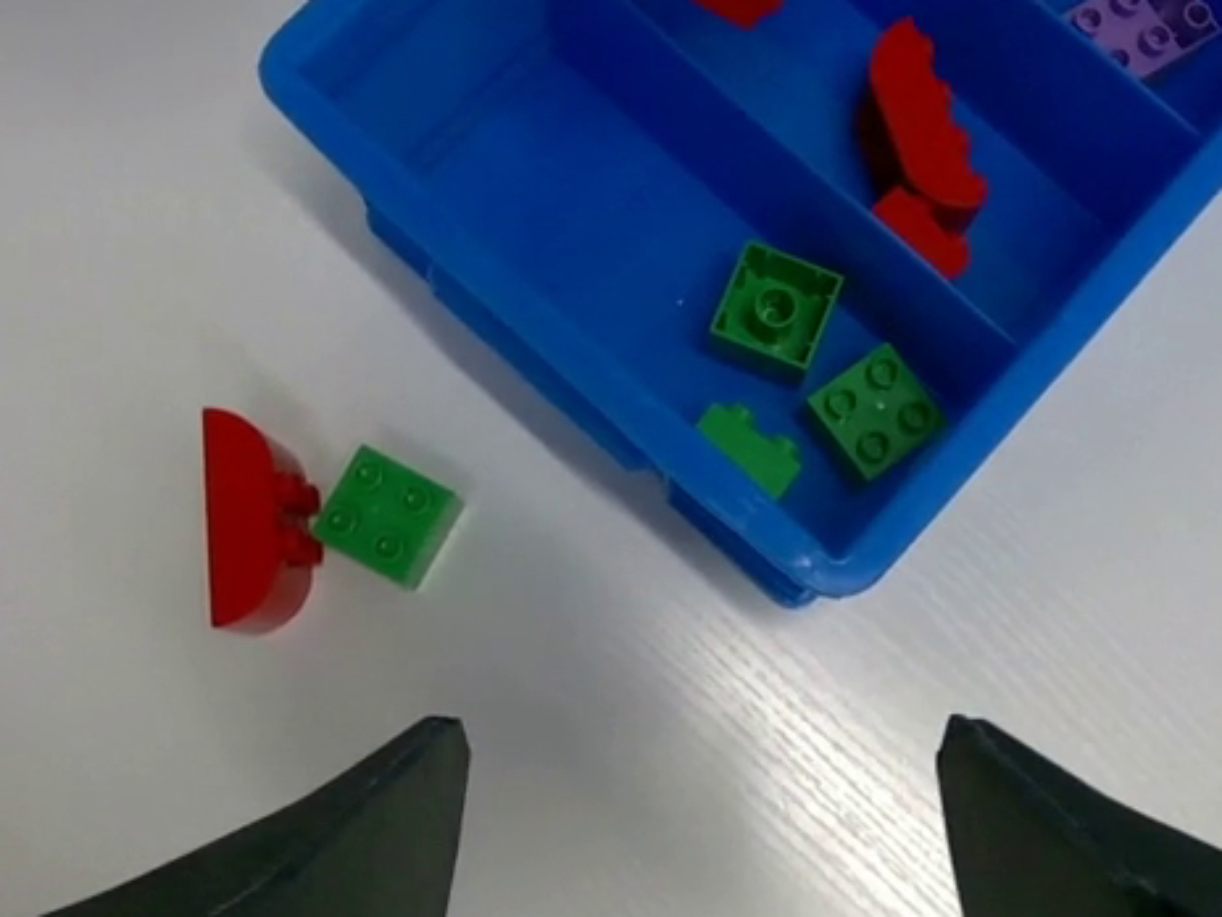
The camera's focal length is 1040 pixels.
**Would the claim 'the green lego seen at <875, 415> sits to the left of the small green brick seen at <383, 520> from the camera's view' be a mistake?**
yes

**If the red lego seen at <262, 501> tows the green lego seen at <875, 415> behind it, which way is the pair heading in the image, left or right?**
left

